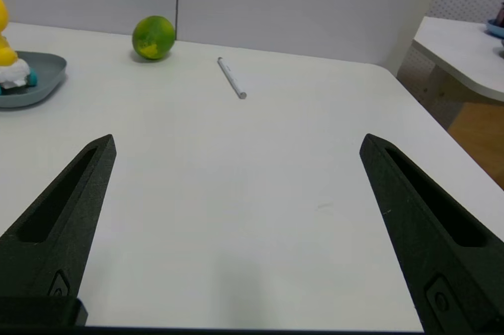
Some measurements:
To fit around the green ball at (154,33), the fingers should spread 0.061 metres.
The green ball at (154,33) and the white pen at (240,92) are 0.167 metres apart.
